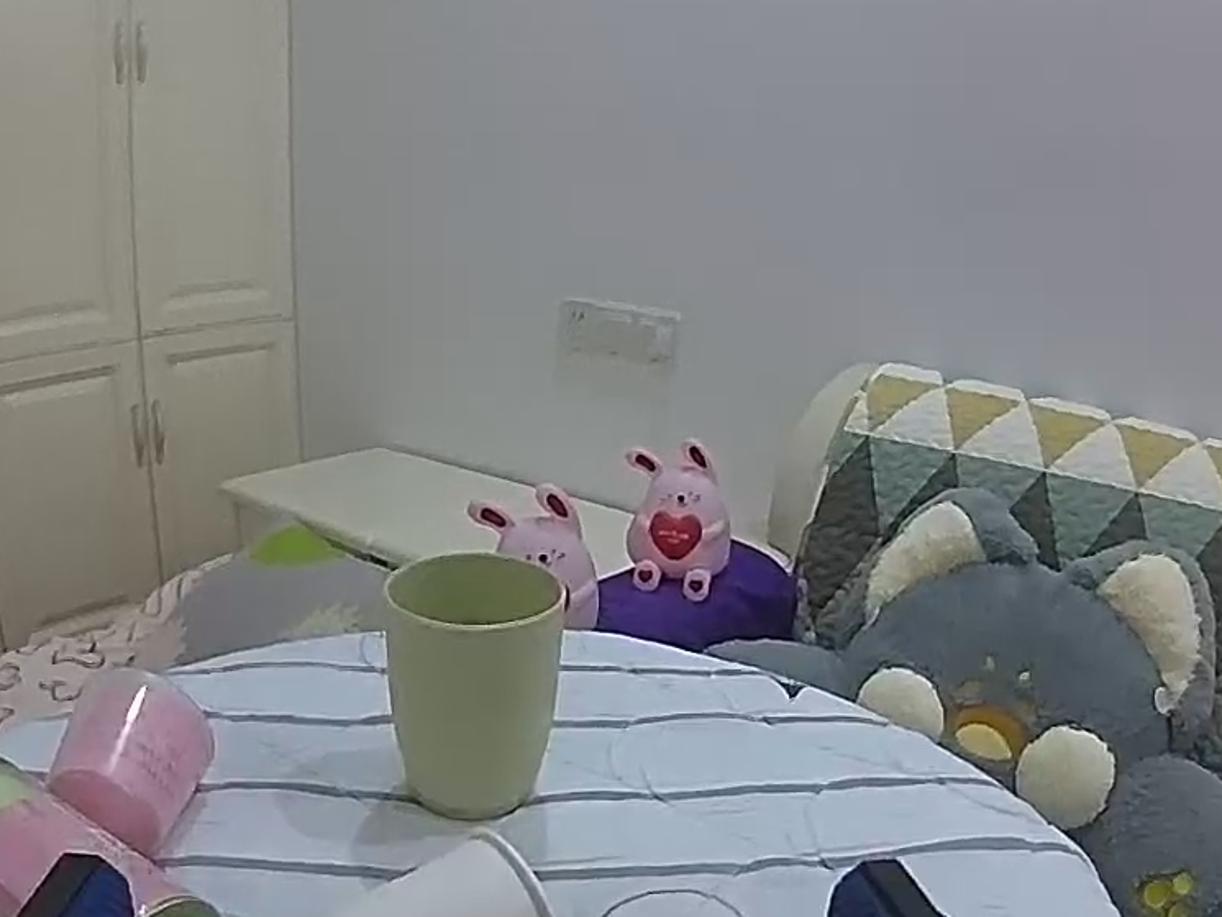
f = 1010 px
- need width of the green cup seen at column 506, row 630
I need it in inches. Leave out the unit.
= 2.8
